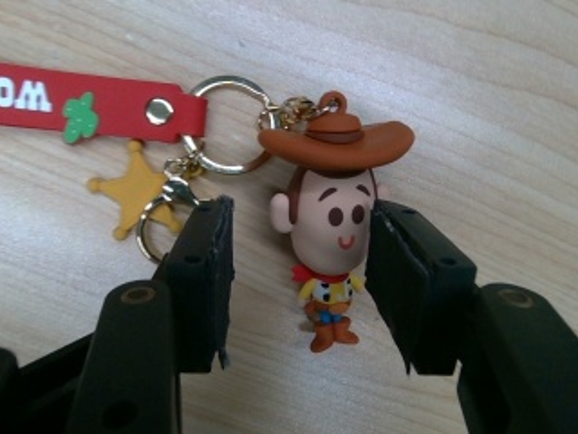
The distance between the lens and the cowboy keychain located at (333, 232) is 0.090 m.
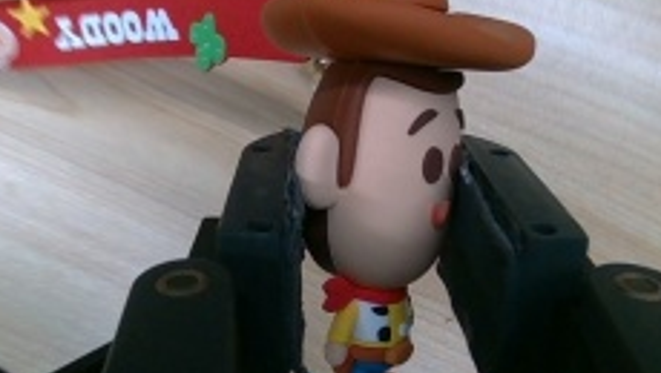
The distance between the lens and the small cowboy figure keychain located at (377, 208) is 0.091 m.
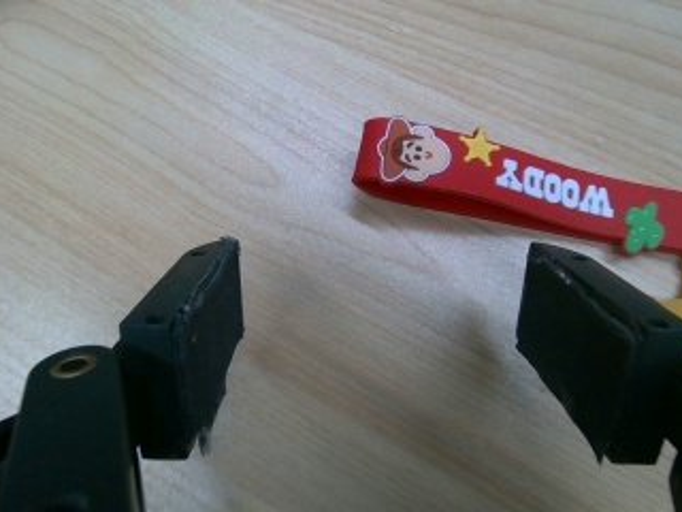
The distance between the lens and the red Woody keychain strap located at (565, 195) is 0.116 m.
